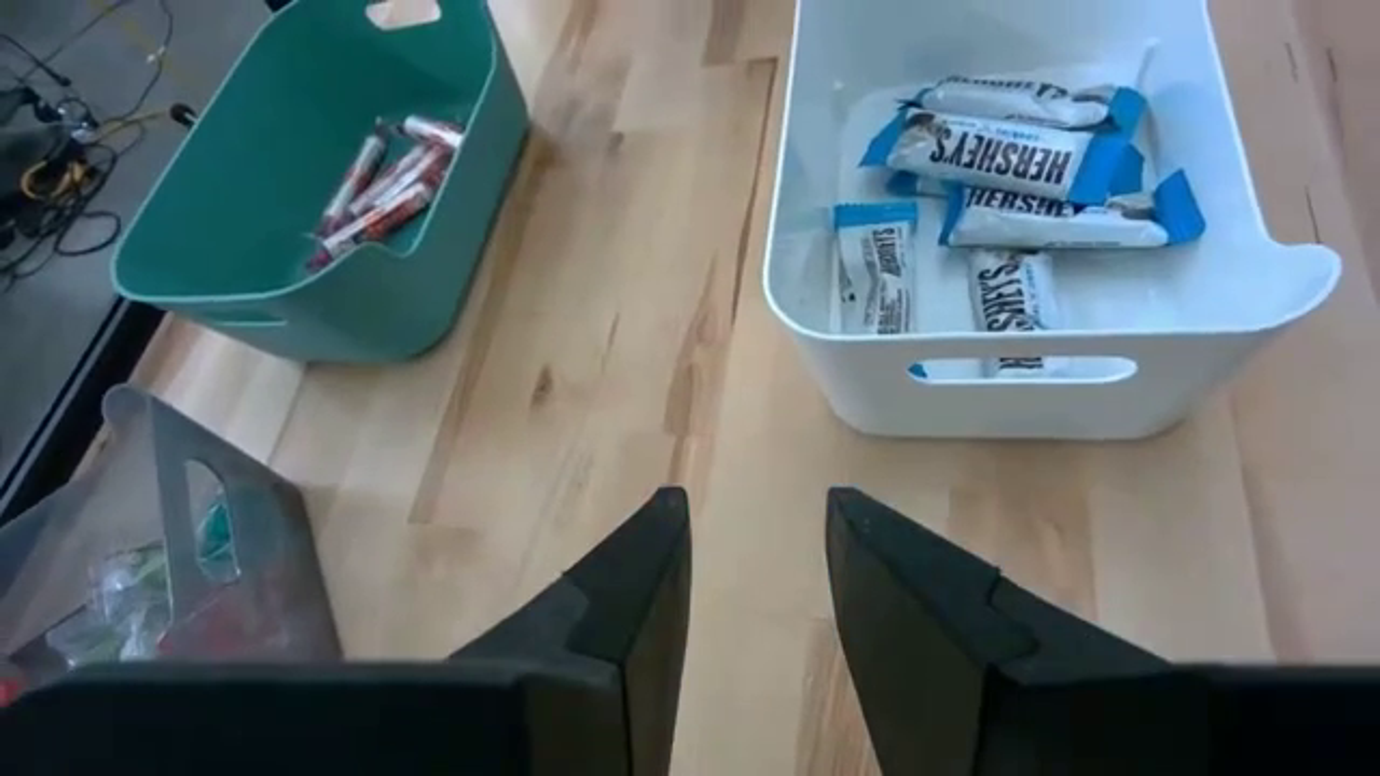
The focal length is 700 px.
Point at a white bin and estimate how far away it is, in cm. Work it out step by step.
Location: (1036, 399)
Endpoints: (770, 219), (1262, 219)
Apparent size = 1262 - 770 = 492 px
Physical size ~ 13.8 cm
Distance = focal length * physical size / apparent size = 700 * 13.8 / 492 = 19.6 cm
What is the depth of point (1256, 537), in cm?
20.7
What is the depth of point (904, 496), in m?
0.24
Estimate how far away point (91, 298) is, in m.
2.06
